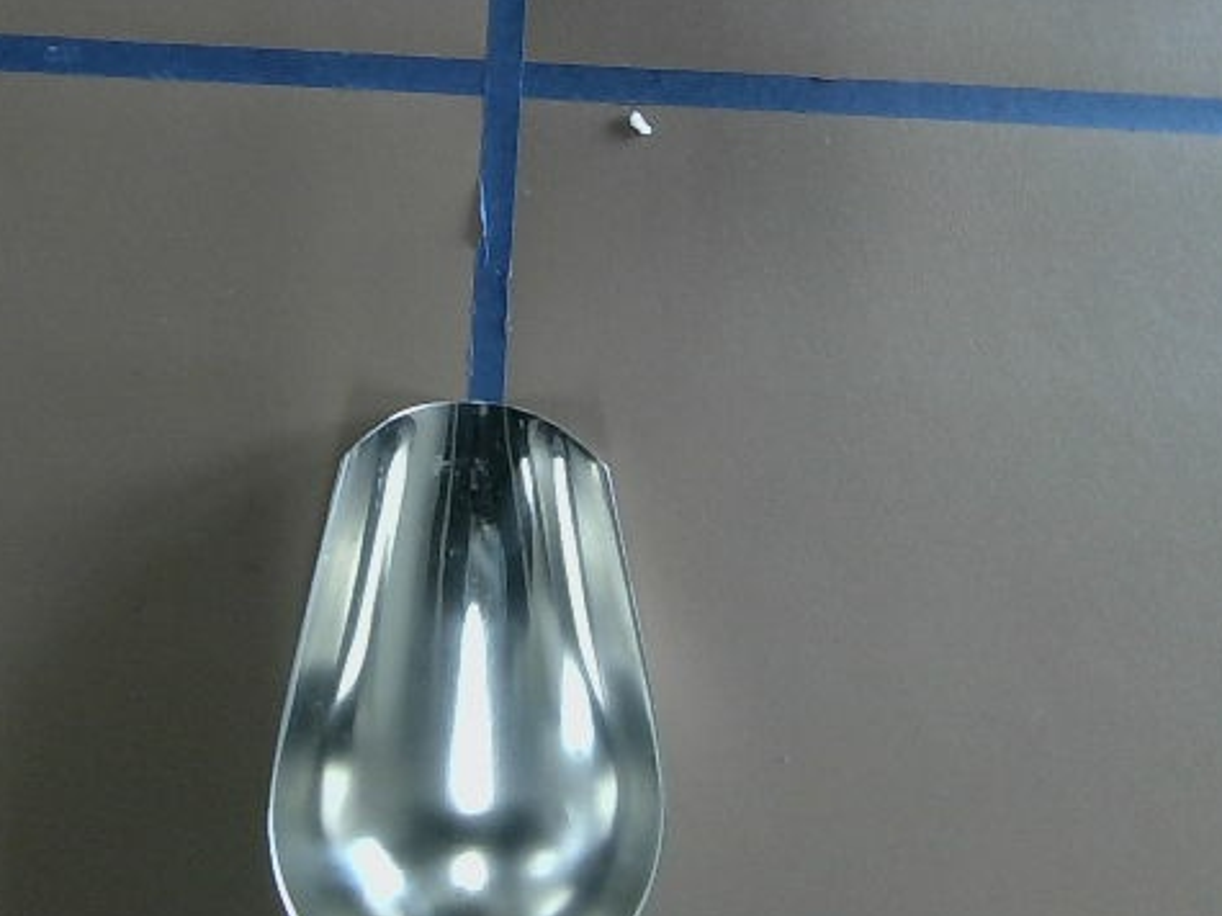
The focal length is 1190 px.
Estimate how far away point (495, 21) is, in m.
0.325
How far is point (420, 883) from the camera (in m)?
0.305
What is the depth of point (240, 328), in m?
0.326
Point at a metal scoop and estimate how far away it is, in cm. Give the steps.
Location: (536, 726)
Edges: (294, 666), (641, 666)
Size in pixels = 641 - 294 = 347 px
Real size ≈ 9.0 cm
Distance = focal length × real size / size in pixels = 1190 × 9.0 / 347 = 30.9 cm
